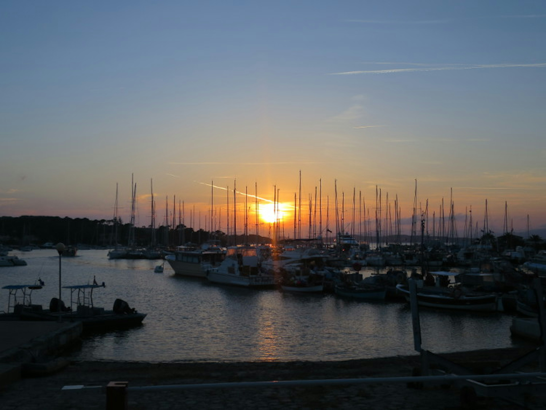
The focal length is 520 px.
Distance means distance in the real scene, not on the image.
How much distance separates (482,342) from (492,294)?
39.7 feet

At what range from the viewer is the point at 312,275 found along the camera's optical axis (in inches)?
2056

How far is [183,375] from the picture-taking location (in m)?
14.3

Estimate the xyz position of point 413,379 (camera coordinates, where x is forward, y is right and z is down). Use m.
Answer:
(7.32, 1.97, 2.46)

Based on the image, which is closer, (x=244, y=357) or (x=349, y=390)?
(x=349, y=390)

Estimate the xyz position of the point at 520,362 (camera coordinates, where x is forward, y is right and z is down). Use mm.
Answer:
(10484, 4980, 3180)

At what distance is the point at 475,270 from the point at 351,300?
2049 cm

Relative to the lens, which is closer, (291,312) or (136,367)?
(136,367)

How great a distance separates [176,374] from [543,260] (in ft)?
223

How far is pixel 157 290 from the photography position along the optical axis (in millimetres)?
52000

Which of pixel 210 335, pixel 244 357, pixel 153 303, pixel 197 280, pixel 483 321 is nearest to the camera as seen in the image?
pixel 244 357

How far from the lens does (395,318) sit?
3481cm

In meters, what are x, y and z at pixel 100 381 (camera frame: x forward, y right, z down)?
(13.32, -4.41, 4.52)

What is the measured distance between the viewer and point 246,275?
55.7 meters

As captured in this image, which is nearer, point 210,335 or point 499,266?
point 210,335

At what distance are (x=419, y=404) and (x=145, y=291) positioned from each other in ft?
144

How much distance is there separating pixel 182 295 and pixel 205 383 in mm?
38637

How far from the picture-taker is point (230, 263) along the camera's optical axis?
58156 mm

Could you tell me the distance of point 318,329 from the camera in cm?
2955

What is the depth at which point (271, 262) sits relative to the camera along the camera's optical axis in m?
67.2

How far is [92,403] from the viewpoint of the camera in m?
10.7

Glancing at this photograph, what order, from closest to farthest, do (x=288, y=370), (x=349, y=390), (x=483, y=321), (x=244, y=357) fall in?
1. (x=349, y=390)
2. (x=288, y=370)
3. (x=244, y=357)
4. (x=483, y=321)

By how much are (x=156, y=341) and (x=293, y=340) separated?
675 centimetres
